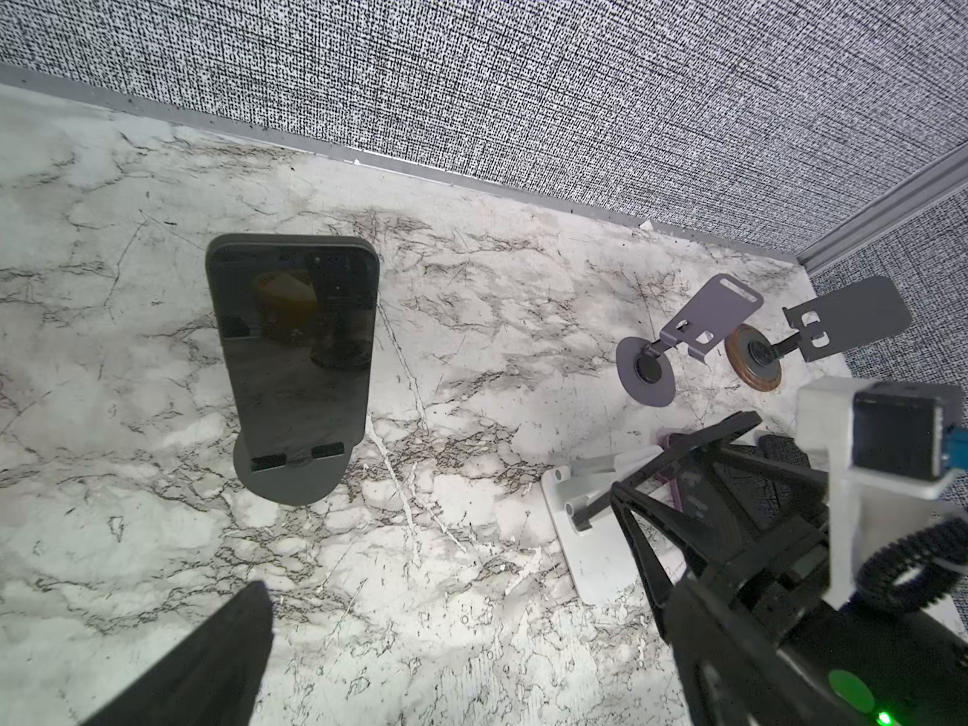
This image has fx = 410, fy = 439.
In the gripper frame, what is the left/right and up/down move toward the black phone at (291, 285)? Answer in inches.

left by 3.0, then up by 1.5

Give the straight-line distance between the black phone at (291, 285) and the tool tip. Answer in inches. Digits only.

5.8

